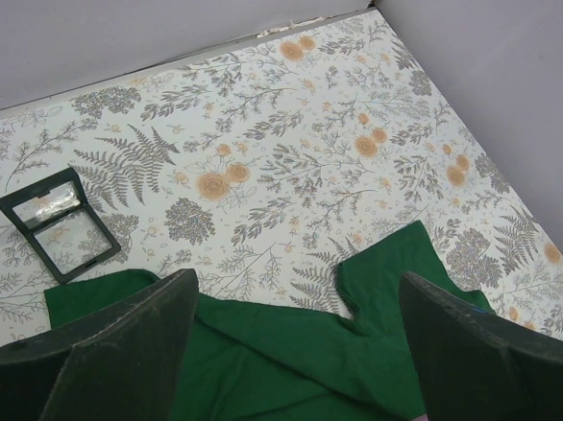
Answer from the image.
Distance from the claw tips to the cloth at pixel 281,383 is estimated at 32.1 cm.
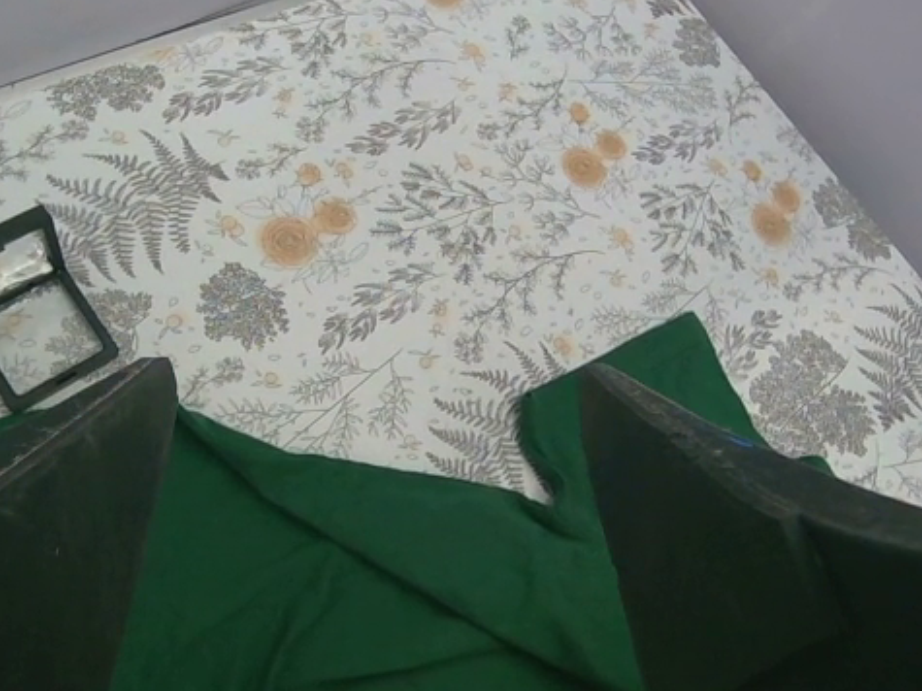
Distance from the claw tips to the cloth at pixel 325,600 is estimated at 33.5 cm.
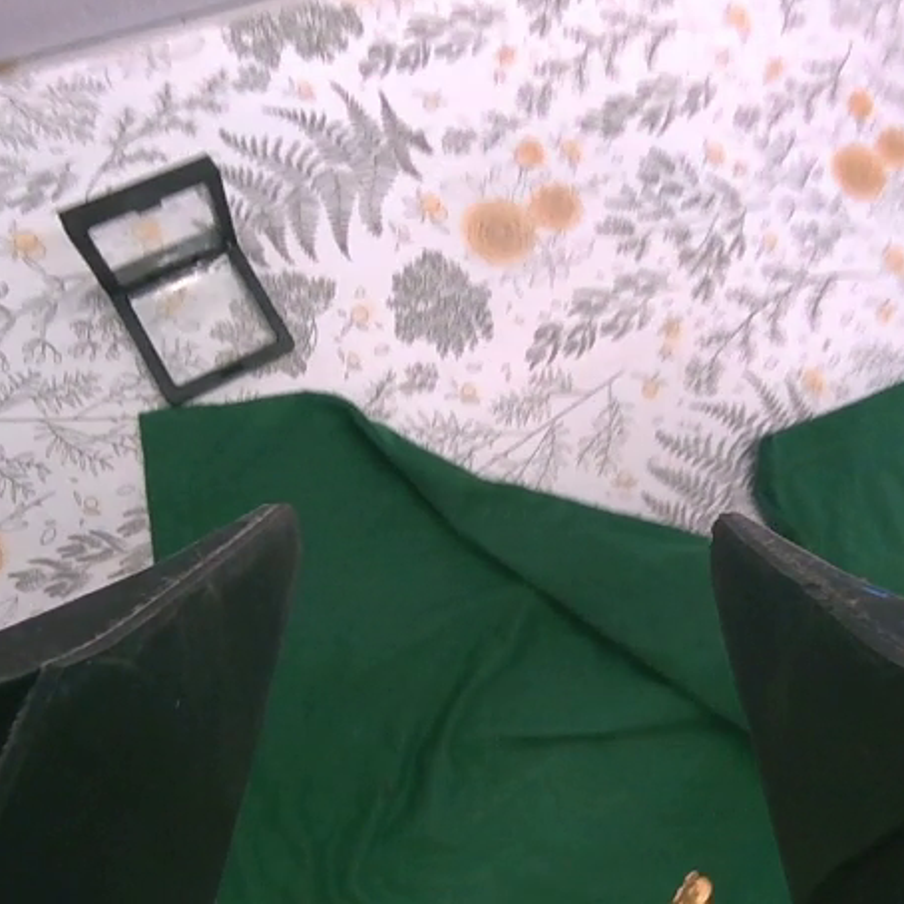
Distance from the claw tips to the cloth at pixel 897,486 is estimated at 40.1 cm.
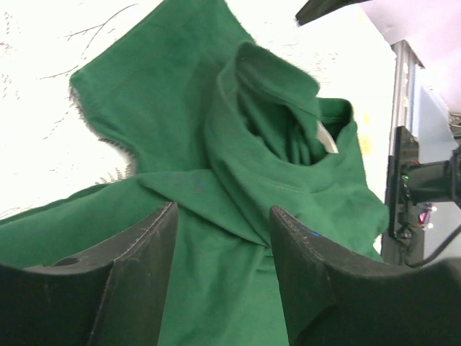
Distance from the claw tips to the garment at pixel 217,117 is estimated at 9.6 cm.
